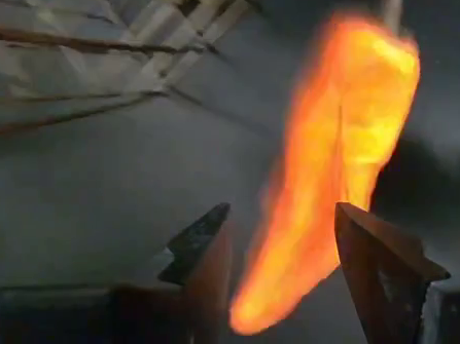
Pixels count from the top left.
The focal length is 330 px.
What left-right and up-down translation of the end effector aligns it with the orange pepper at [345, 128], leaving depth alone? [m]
0.021 m to the right / 0.024 m up
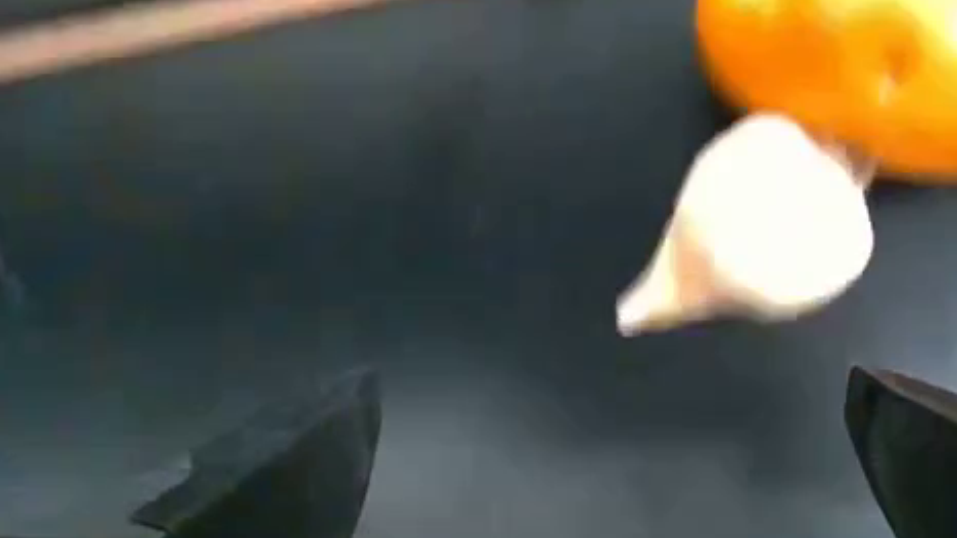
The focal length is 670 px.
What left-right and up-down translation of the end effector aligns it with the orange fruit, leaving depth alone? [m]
0.063 m to the right / 0.057 m up
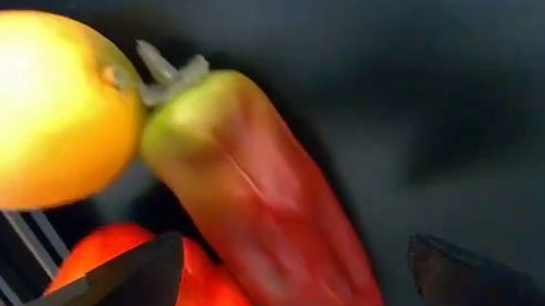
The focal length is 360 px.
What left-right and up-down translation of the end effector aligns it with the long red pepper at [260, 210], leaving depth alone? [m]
0.012 m to the left / 0.010 m up
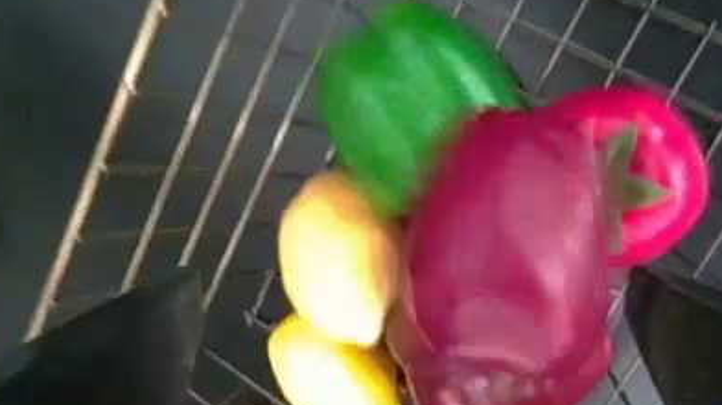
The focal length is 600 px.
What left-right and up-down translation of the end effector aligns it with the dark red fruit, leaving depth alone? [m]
0.030 m to the right / 0.035 m down
